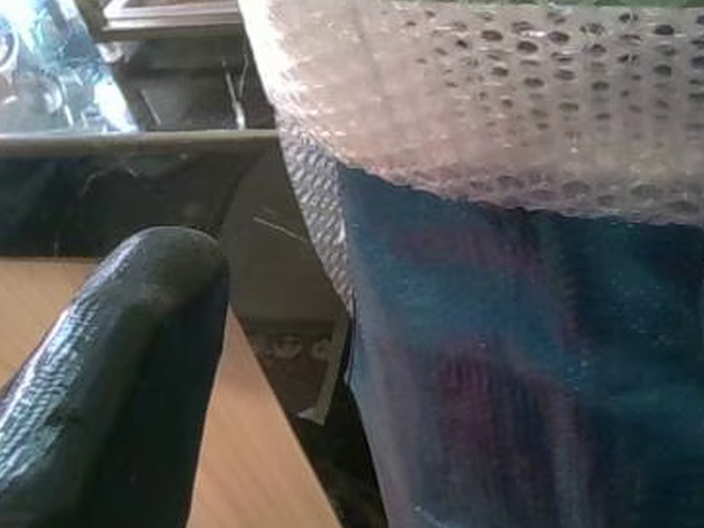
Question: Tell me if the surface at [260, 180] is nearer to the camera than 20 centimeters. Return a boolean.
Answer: False

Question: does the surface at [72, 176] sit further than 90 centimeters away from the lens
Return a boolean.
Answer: False

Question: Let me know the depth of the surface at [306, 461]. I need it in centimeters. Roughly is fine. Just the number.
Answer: 64

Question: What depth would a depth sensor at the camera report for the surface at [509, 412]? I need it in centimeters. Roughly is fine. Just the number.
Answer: 29

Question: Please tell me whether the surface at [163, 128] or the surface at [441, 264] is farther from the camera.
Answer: surface at [163, 128]

